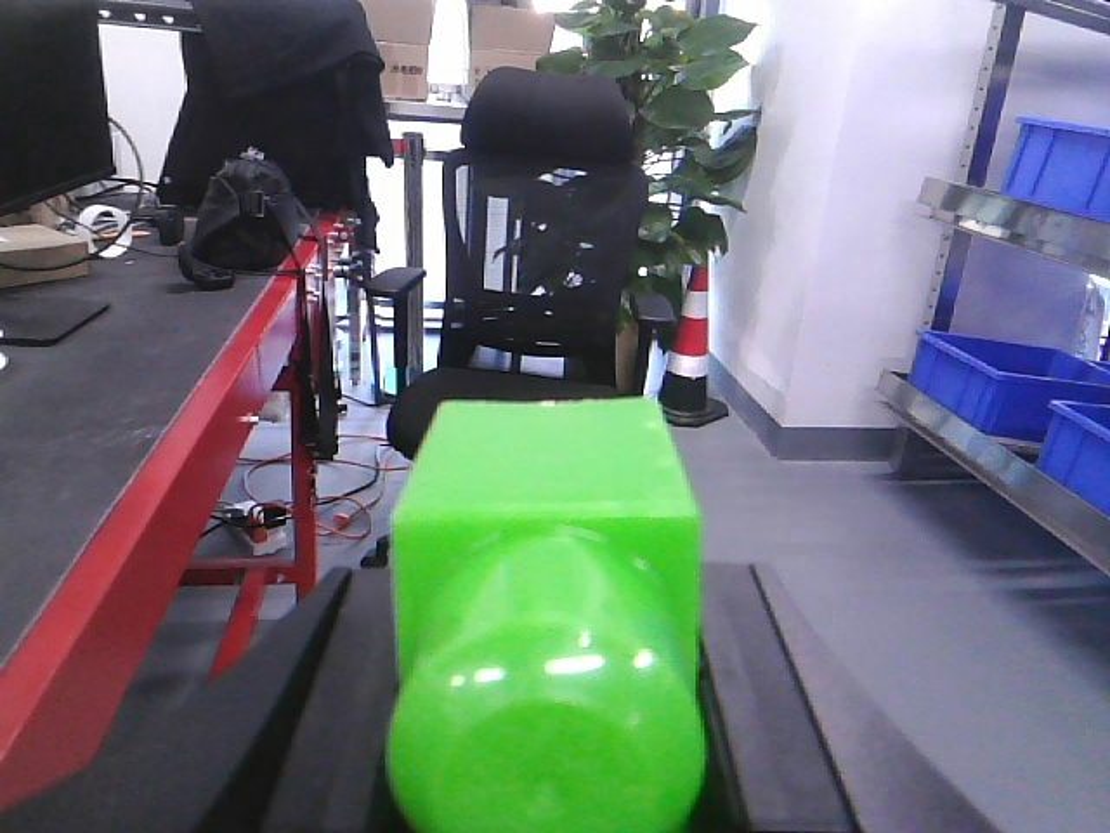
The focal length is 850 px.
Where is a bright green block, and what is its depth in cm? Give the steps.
Pixel: (545, 519)
Edge pixels: (398, 615), (698, 615)
Size in the image = 698 - 398 = 300 px
Real size: about 3.1 cm
Depth = focal length * real size / size in the image = 850 * 3.1 / 300 = 8.8 cm
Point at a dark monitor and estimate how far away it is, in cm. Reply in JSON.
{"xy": [56, 137], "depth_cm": 110.7}
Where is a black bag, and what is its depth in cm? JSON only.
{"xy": [248, 216], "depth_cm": 132.5}
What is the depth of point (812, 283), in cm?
230.0
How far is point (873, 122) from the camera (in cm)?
215.6
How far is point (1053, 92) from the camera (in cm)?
214.0
